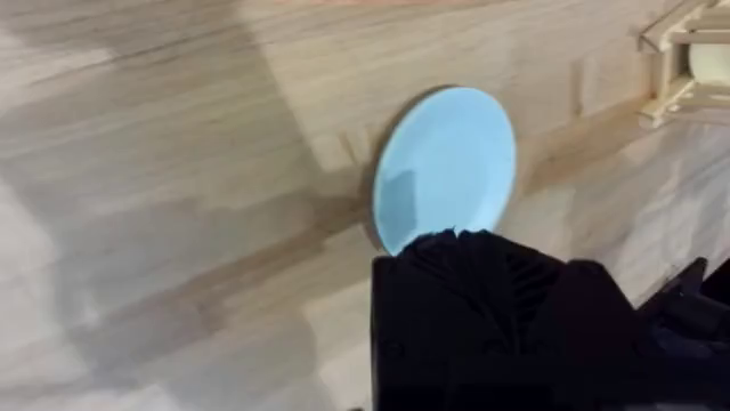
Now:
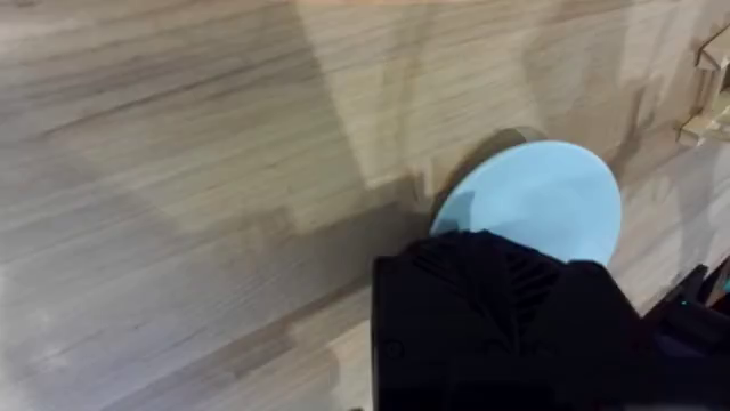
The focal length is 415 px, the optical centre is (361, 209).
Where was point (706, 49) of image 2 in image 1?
[645, 35]
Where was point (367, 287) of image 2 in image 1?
[317, 239]
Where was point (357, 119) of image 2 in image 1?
[288, 85]
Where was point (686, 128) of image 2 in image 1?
[642, 111]
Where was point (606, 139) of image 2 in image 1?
[549, 119]
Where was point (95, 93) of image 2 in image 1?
[66, 55]
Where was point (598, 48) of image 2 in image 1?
[522, 32]
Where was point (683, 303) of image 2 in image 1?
[681, 294]
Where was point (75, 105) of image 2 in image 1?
[52, 64]
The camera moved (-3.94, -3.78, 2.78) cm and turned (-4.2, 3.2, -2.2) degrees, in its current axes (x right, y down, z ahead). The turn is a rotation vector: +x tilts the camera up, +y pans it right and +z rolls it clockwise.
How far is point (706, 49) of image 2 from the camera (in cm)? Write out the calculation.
Same point in image 1: (645, 35)
Lens distortion: small
With the camera's turn undone = (645, 35) rotated by (4.2, -3.2, 2.2) degrees = (628, 16)
Parallax in x = 628 - 706 = -78 px
Pixels from centre = 628 - 361 = 267 px
Depth = (focal length × move right - pixels from centre × move ahead) / parallax = (415 × (-3.94) - 267 × 2.78) / (-78) = (-1635.1 - 742.26) / (-78) = -2377.36 / (-78) = 30.5 cm
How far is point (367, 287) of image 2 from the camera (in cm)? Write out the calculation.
Same point in image 1: (317, 239)
Lens distortion: small
With the camera's turn undone = (317, 239) rotated by (4.2, -3.2, 2.2) degrees = (293, 206)
Parallax in y = 206 - 287 = -81 px
Pixels from centre = 206 - 209 = -3 px
Depth = (focal length × move down - pixels from centre × move ahead) / parallax = (415 × (-3.78) - (-3) × 2.78) / (-81) = (-1568.7 - (-8.34)) / (-81) = -1560.36 / (-81) = 19.3 cm
